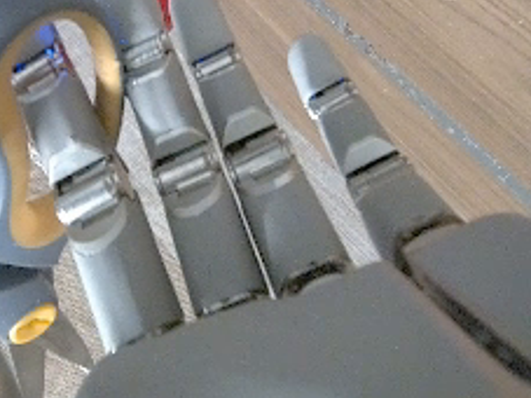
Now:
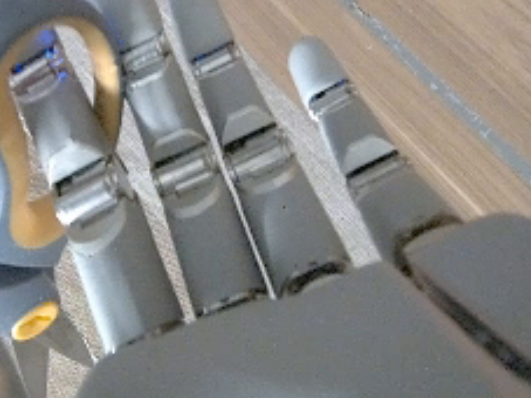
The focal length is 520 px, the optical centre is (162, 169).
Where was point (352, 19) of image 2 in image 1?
[367, 63]
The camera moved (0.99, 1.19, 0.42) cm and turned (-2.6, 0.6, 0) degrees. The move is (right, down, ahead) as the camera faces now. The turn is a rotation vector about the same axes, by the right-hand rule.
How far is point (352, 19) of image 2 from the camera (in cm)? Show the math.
Match in image 1: (367, 63)
Lens distortion: small, but non-square pixels can throw off triangulation
Depth ≈ 41.9 cm
